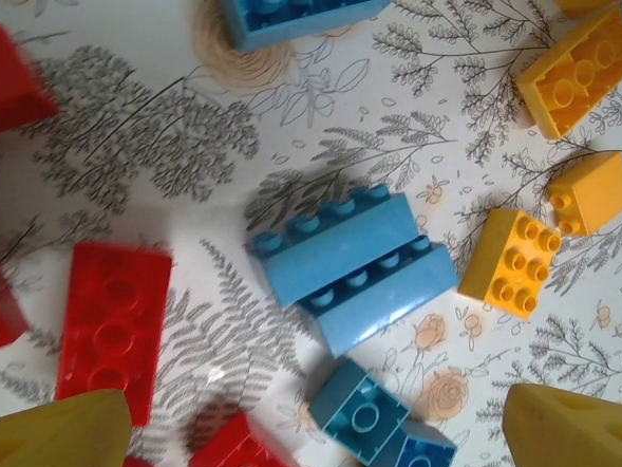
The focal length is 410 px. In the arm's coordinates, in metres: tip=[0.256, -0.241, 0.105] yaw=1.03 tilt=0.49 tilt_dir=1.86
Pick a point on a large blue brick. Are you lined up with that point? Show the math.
Large blue brick: at (353, 265)
Going straight down, the gripper lands at: (244, 315)
Error right in the picture ~ 0.036 m
Error up in the picture ~ 0.023 m
Picture right, in the arm's axes = (cos(yaw), sin(yaw)) = (cos(1.03), sin(1.03)) = (0.515, 0.857)
Picture up, in the arm's axes = (-sin(yaw), cos(yaw)) = (-0.857, 0.515)
Move = error right * picture right + error up * picture up = 0.036 * (0.515, 0.857) + 0.023 * (-0.857, 0.515) = (-0.001, 0.043) m
Goal = tip + move = (0.256, -0.241) + (-0.001, 0.043) = (0.255, -0.198) m
Length of the move = sqrt((-0.001)**2 + 0.043**2) = 0.043 m
Lined up (within 0.02 m)? 0.043 >= 0.02, so no
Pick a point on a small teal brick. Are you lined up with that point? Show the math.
Small teal brick: at (363, 410)
Going straight down, the gripper lands at: (244, 315)
Error right in the picture ~ 0.049 m
Error up in the picture ~ -0.045 m
Picture right, in the arm's axes = (cos(yaw), sin(yaw)) = (cos(1.03), sin(1.03)) = (0.515, 0.857)
Picture up, in the arm's axes = (-sin(yaw), cos(yaw)) = (-0.857, 0.515)
Move = error right * picture right + error up * picture up = 0.049 * (0.515, 0.857) + (-0.045) * (-0.857, 0.515) = (0.064, 0.019) m
Goal = tip + move = (0.256, -0.241) + (0.064, 0.019) = (0.320, -0.222) m
Length of the move = sqrt(0.064**2 + 0.019**2) = 0.067 m
Lined up (within 0.02 m)? 0.067 >= 0.02, so no
